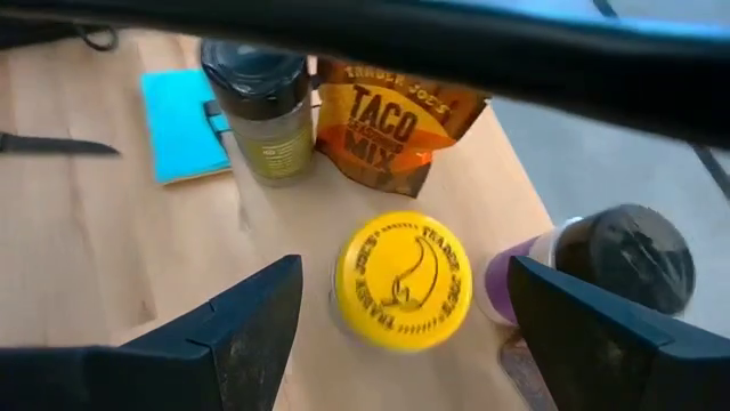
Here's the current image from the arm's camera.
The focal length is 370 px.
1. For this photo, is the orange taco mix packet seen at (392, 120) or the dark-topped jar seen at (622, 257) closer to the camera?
the dark-topped jar
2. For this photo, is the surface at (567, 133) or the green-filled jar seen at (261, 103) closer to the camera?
the green-filled jar seen at (261, 103)
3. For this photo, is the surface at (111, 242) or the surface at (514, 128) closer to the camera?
the surface at (111, 242)
